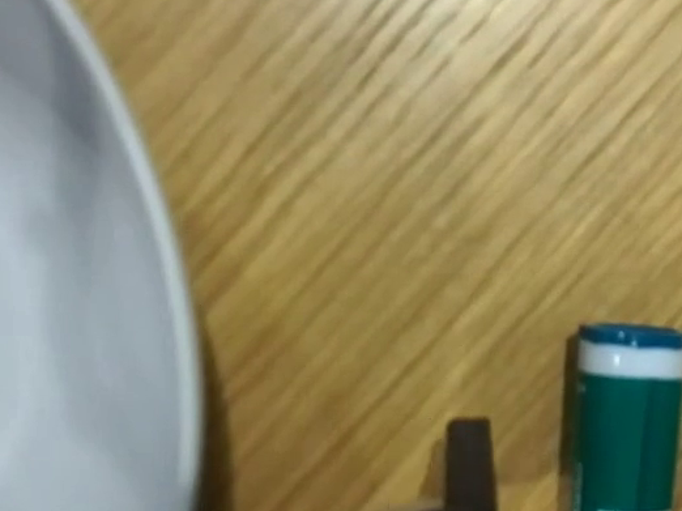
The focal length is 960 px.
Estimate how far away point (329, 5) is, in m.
0.165
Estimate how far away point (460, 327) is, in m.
0.173
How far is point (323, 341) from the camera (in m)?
0.171
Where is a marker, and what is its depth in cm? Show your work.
Position in the image: (635, 356)
Endpoints: (572, 493), (672, 503)
Size in the image = √((672 − 572)² + (503 − 493)²) = 100 px
Real size ≈ 1.7 cm
Distance from the camera = focal length × real size / size in the image = 960 × 1.7 / 100 = 16.3 cm
